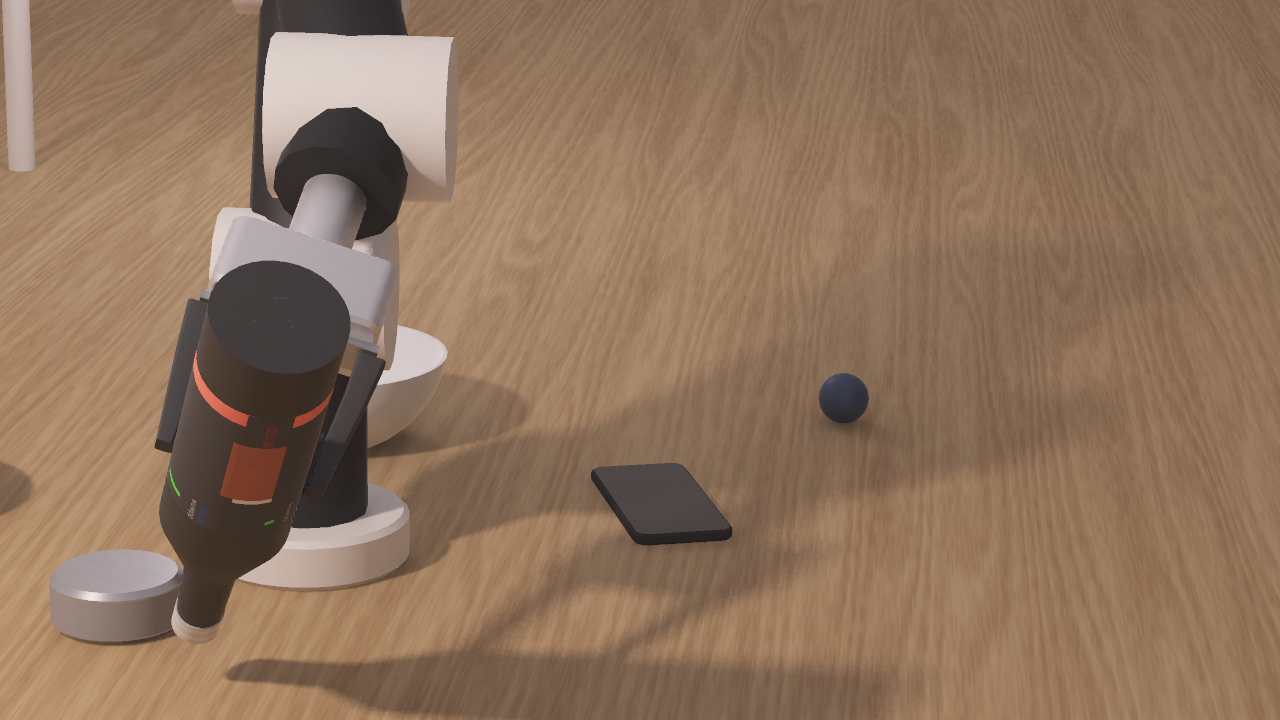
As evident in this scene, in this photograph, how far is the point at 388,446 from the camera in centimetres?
216.1

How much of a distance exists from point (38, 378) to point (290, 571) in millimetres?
523

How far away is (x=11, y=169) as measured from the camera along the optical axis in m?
2.99

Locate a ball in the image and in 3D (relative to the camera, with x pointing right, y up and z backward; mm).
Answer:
(843, 398), at (160, -30, -2222)

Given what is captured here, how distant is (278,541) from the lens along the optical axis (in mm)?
1606

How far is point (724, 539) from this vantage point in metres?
1.98

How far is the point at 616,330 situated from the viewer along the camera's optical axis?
2.48 metres

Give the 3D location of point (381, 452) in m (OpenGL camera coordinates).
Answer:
(-0.197, -0.070, -2.147)

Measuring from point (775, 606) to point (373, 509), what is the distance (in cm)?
28.4

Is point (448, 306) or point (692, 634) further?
point (448, 306)

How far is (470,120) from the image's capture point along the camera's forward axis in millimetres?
3293

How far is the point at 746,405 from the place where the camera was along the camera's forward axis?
2282mm

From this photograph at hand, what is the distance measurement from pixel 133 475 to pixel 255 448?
59.4 centimetres

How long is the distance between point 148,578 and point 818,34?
88.34 inches

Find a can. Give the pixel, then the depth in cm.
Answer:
(114,596), 176.6 cm

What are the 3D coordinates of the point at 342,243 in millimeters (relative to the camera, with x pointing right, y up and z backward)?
(-180, 71, -1710)

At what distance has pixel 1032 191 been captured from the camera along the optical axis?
302.4cm

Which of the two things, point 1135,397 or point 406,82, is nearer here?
point 406,82
